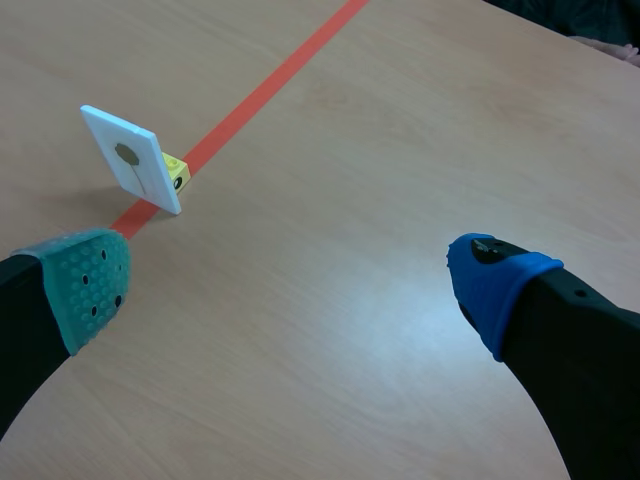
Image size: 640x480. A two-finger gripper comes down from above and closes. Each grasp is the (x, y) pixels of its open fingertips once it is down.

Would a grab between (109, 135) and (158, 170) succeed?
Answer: No

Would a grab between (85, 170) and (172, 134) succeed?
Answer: Yes

